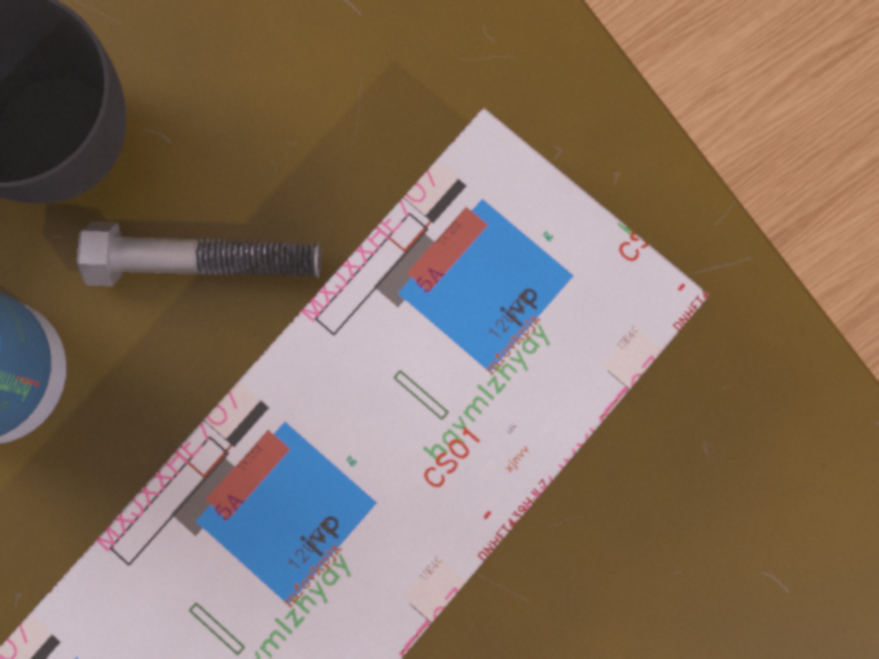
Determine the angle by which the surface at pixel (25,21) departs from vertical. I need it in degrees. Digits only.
6
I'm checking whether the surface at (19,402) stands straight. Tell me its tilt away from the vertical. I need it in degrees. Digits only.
0
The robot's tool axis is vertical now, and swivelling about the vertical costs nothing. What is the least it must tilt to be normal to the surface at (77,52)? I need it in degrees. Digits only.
75
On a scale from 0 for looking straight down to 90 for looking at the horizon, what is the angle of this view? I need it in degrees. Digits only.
8
